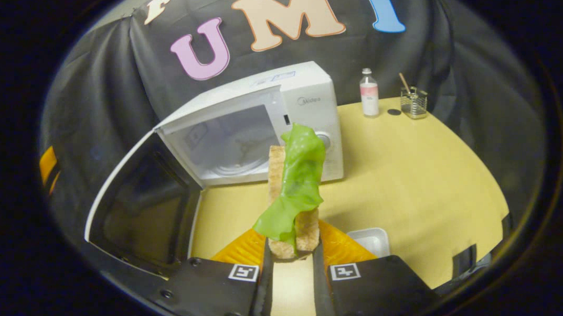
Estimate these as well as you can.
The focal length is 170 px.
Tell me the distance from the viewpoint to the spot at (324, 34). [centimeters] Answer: I'd say 40.5 cm.
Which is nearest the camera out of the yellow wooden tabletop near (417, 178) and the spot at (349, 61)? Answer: The yellow wooden tabletop near (417, 178) sits closer.
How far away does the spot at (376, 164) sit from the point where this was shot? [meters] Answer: Roughly 0.358 m from the viewpoint.
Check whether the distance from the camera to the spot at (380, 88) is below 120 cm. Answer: Yes.
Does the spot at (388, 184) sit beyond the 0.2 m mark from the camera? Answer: Yes.
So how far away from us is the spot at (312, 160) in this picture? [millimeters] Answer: It's roughly 117 mm from the lens.
